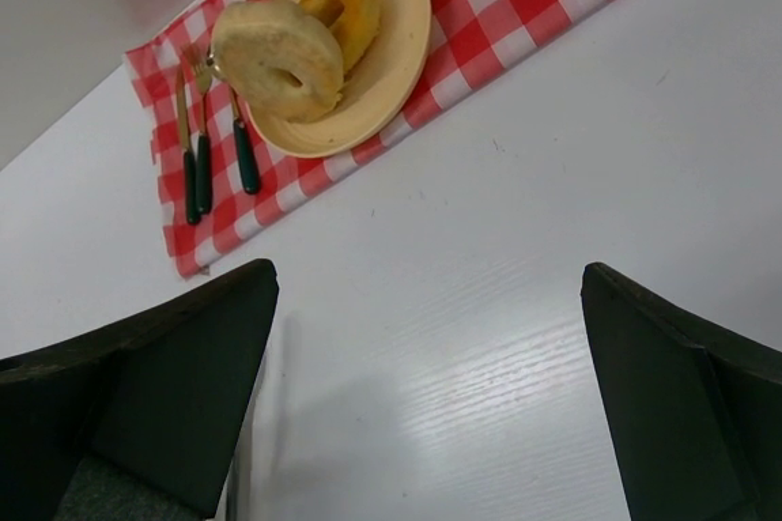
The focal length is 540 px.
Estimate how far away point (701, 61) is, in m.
0.345
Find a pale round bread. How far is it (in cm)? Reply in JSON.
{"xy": [276, 53], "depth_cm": 41.0}
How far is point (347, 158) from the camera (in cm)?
44.6
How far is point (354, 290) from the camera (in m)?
0.432
